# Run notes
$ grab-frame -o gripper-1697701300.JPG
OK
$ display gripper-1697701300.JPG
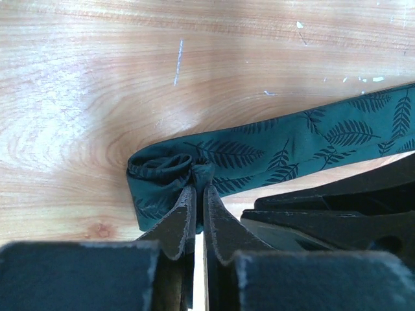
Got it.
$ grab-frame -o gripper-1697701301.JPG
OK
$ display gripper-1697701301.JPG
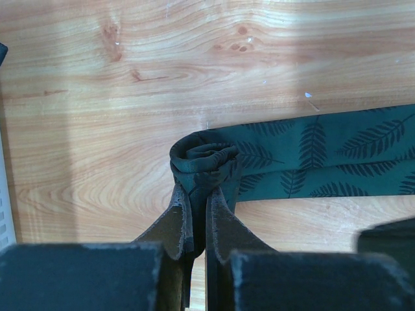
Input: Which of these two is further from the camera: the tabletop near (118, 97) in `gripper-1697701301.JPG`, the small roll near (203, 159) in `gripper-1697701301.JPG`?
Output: The tabletop.
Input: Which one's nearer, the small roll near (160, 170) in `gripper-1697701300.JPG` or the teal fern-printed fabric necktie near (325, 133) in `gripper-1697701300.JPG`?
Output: The small roll.
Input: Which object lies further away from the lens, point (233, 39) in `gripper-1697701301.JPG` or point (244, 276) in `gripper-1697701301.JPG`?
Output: Point (233, 39) in `gripper-1697701301.JPG`.
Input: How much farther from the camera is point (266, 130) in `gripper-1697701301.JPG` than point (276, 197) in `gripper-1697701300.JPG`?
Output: 35 millimeters.
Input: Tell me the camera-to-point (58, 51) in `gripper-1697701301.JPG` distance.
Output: 206 millimeters.
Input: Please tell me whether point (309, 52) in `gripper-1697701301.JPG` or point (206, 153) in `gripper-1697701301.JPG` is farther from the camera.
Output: Point (309, 52) in `gripper-1697701301.JPG`.
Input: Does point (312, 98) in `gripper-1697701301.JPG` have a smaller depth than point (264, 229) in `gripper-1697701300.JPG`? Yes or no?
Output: No.
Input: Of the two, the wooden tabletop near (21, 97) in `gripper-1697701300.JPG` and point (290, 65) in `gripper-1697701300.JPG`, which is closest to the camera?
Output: The wooden tabletop near (21, 97) in `gripper-1697701300.JPG`.
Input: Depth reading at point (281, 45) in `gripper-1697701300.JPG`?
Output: 156 millimeters.
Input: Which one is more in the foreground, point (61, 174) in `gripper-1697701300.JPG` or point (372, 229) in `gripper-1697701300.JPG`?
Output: Point (372, 229) in `gripper-1697701300.JPG`.
